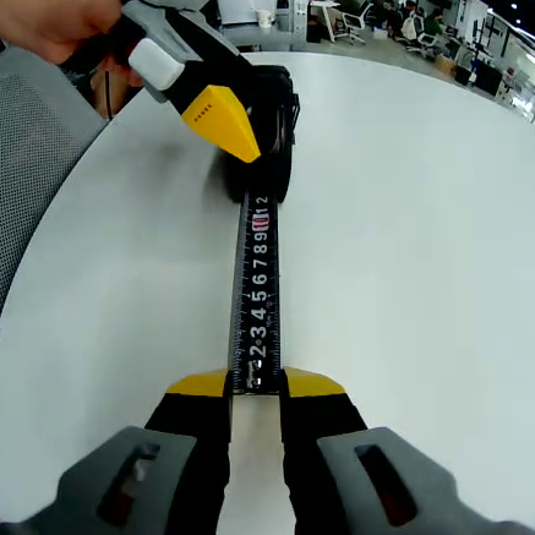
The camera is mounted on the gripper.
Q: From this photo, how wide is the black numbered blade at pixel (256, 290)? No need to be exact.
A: 2 centimeters
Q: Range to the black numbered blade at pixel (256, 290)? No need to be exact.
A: 14 centimeters
